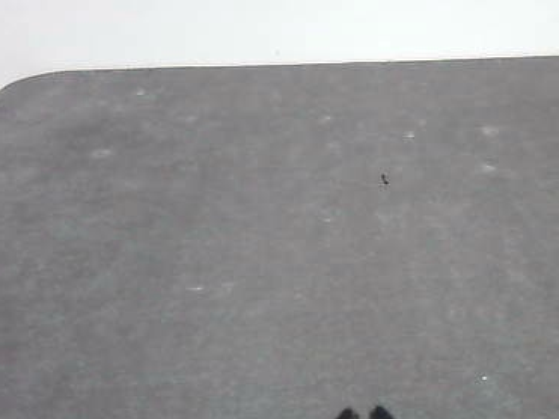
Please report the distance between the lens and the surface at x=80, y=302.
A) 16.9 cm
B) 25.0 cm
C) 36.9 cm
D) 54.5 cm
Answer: C
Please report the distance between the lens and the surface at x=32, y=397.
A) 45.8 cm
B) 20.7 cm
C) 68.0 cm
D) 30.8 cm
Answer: D
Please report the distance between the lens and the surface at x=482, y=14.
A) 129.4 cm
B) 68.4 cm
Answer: B
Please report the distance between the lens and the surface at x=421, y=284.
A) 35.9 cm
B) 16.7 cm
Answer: A
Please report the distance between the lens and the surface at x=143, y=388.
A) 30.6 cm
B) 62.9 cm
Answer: A
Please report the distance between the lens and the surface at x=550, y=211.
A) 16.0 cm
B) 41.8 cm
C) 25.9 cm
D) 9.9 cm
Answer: B
